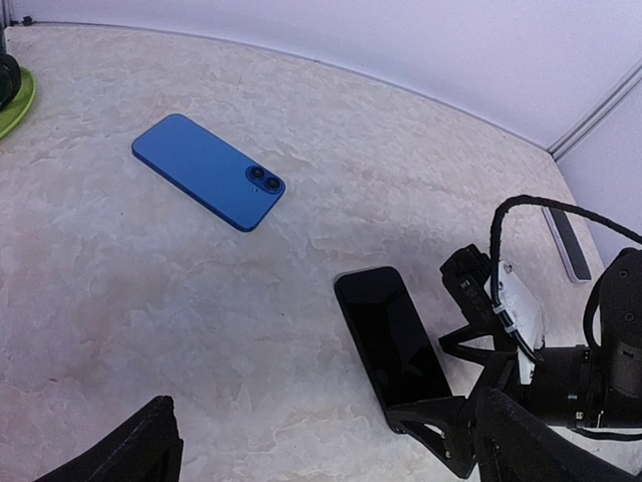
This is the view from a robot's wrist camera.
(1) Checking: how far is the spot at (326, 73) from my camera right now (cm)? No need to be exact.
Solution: 48 centimetres
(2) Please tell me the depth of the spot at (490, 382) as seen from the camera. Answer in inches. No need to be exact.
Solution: 8 inches
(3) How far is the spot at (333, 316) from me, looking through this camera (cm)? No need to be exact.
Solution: 29 centimetres
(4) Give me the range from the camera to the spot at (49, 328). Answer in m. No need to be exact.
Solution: 0.20 metres
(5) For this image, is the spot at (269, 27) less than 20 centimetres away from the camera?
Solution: no
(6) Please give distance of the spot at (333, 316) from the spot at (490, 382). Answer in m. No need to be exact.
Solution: 0.14 metres
